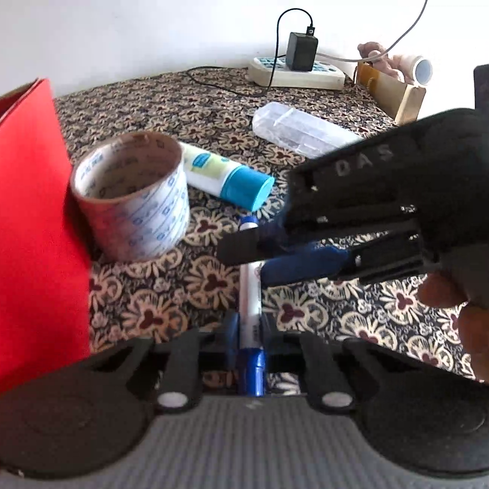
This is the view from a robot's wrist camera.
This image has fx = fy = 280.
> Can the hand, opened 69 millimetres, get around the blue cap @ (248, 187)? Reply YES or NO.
YES
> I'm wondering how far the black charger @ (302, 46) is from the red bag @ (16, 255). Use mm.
450
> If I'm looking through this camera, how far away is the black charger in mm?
349
